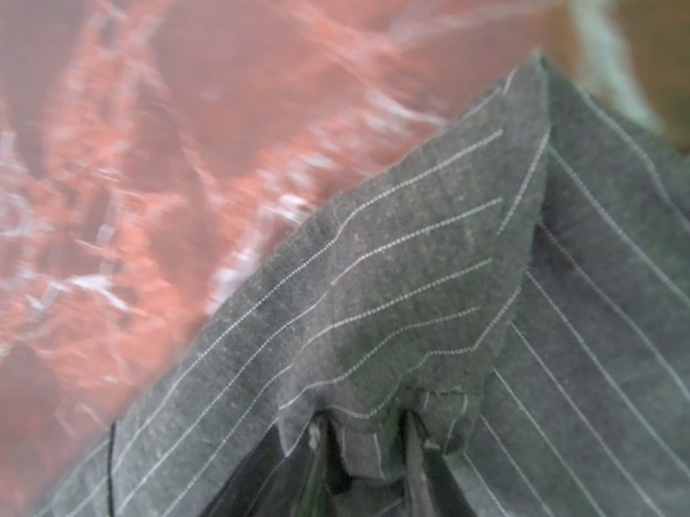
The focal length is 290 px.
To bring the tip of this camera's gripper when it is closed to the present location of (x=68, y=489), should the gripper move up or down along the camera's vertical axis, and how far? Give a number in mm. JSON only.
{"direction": "down", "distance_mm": 42}

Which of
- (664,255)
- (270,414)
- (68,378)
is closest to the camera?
(664,255)

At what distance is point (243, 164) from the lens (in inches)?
4.09

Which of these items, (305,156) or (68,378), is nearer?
(305,156)

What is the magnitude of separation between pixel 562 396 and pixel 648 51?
90 mm

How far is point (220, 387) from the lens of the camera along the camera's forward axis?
0.350 feet

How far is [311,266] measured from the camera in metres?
0.098

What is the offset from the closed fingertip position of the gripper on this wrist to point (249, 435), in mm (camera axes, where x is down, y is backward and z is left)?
(8, -12, 38)

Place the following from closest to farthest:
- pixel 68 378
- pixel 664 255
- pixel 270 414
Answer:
pixel 664 255 → pixel 270 414 → pixel 68 378

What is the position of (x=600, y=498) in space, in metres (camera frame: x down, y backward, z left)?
(0.066, -0.081, -0.075)

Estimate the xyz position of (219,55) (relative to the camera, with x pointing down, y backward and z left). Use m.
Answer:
(-0.065, -0.103, 0.043)

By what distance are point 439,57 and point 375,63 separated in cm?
1.9

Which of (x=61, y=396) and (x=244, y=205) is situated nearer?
(x=244, y=205)

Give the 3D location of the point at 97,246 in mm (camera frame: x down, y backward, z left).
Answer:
(-5, -124, 100)

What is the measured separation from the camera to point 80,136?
0.122m

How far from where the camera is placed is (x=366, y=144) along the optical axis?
0.301ft

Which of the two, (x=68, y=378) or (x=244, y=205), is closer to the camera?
(x=244, y=205)

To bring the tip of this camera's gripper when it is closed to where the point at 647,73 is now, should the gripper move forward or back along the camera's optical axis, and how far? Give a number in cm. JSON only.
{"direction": "back", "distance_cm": 2.3}

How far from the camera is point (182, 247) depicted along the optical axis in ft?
0.372

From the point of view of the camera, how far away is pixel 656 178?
0.237 ft

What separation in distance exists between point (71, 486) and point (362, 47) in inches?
7.86

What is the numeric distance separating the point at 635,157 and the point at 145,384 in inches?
7.15

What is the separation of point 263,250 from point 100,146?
3.10 inches

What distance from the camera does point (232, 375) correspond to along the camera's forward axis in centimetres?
10.6

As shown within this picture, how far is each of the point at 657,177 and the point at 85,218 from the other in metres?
0.194

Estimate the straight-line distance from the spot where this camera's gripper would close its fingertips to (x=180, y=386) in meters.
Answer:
0.067

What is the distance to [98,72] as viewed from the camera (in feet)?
0.383
